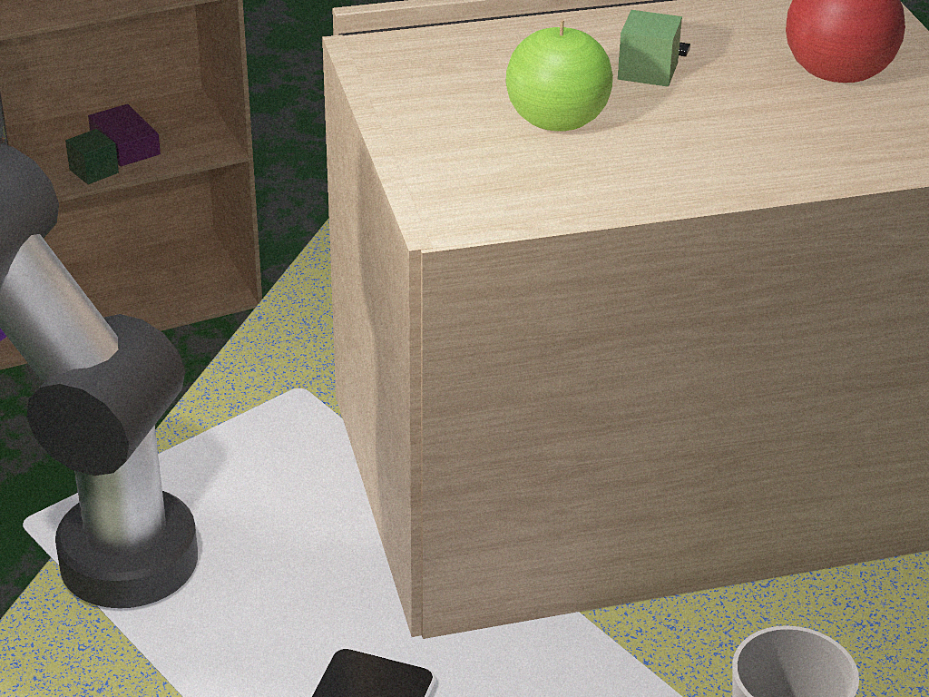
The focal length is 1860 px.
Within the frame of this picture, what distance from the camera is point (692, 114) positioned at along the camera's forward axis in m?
1.238

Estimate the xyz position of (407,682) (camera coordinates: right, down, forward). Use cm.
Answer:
(-3.8, 22.6, 125.7)

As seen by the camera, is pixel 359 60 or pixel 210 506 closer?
pixel 359 60

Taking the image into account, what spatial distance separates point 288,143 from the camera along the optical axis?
3.516 m

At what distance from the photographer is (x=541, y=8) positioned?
4.665ft

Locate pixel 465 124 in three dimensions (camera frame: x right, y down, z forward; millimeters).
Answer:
(1, -147, 1224)

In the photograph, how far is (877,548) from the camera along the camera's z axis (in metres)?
1.364

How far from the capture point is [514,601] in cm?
130.1

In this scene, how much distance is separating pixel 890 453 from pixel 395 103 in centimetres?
42.4

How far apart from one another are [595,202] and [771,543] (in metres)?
0.324

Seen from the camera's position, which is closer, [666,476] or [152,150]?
[666,476]

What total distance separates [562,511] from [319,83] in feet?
8.354

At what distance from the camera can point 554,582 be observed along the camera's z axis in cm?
130.0

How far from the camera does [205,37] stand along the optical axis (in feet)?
9.805

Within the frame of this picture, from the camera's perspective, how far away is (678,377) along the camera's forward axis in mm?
1214

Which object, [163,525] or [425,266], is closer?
[425,266]

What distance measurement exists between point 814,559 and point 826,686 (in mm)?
195
